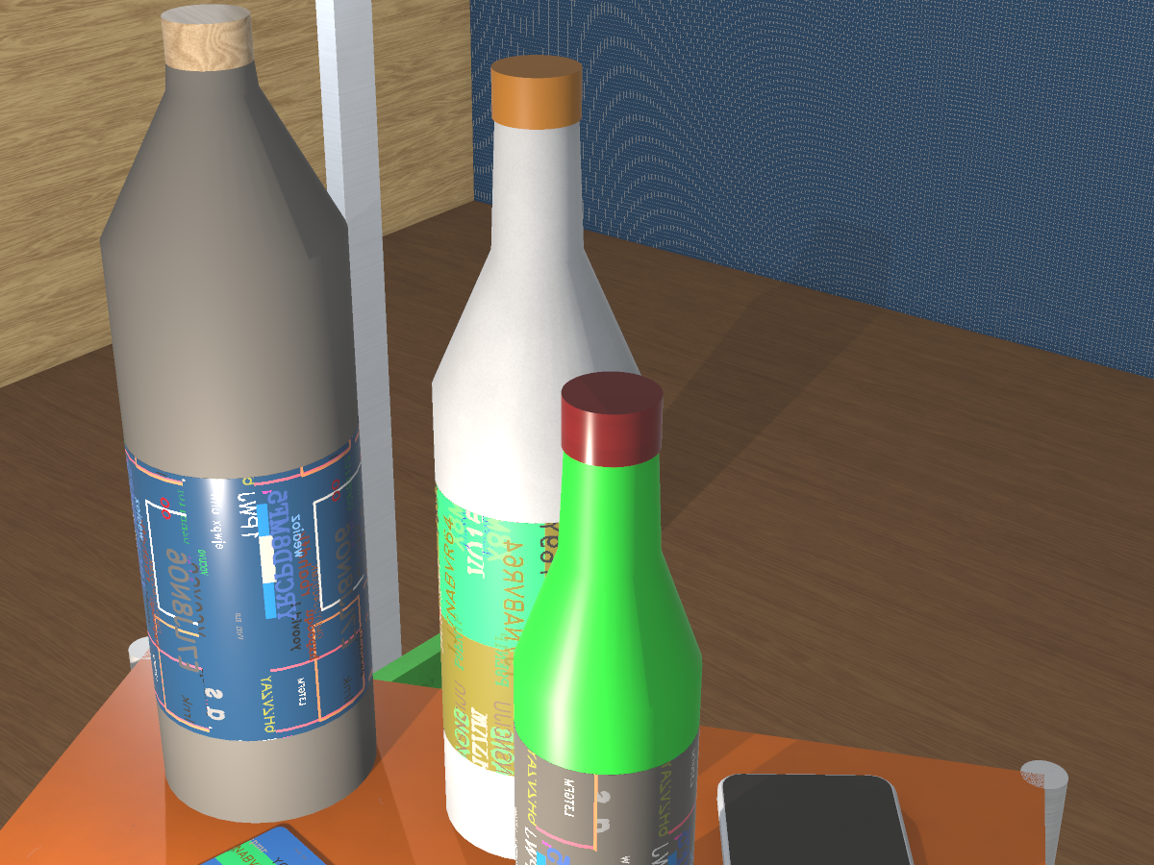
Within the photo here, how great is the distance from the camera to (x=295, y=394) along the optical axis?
0.62 meters

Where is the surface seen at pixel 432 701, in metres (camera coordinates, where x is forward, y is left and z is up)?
(0.765, 0.064, -0.119)

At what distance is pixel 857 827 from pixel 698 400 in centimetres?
319.6

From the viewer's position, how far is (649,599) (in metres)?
0.52

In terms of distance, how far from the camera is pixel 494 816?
2.183ft

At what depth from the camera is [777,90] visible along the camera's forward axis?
14.161 ft

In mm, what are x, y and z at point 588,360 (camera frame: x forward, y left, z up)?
(592, -4, 24)

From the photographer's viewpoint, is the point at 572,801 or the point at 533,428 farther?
the point at 533,428

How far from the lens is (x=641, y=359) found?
4.06m

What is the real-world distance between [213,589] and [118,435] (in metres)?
3.16

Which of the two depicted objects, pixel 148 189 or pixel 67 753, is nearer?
pixel 148 189

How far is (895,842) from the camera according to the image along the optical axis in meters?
0.67

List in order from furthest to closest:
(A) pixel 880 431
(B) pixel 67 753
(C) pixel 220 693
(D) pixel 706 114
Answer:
1. (D) pixel 706 114
2. (A) pixel 880 431
3. (B) pixel 67 753
4. (C) pixel 220 693

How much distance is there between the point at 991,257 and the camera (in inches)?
162.16

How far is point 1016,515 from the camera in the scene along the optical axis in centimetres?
339.8

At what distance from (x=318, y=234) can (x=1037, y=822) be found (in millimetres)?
365

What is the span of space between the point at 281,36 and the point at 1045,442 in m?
2.08
